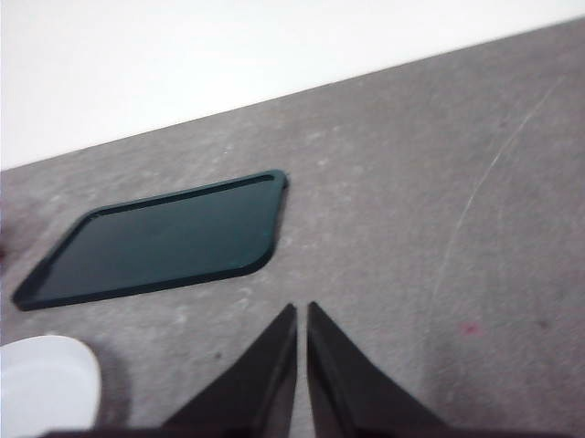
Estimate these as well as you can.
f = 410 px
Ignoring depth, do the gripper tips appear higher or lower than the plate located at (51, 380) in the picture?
higher
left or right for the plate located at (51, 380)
left
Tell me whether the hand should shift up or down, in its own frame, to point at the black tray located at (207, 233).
down
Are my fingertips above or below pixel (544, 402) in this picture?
above
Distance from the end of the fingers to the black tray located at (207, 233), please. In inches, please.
11.5 in
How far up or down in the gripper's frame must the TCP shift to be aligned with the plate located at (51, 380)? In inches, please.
down by 5.7 in
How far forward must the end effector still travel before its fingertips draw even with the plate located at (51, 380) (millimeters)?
129 mm
